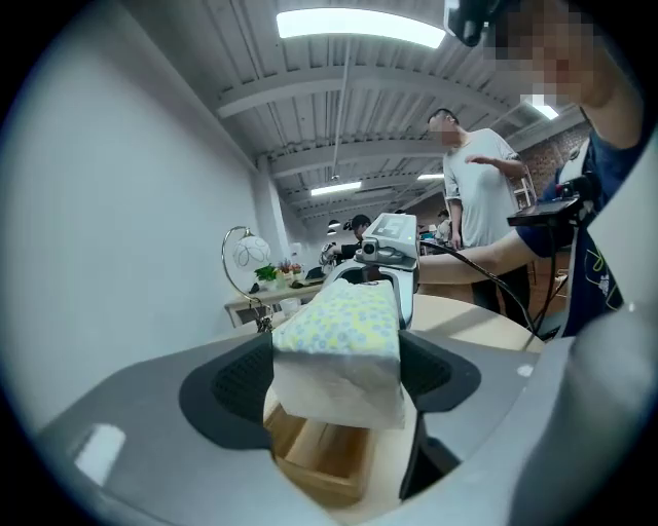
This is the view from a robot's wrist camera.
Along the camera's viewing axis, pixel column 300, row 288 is 4.0 feet out.
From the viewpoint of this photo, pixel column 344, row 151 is 8.0 feet away.
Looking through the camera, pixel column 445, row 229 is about 8.2 feet away.
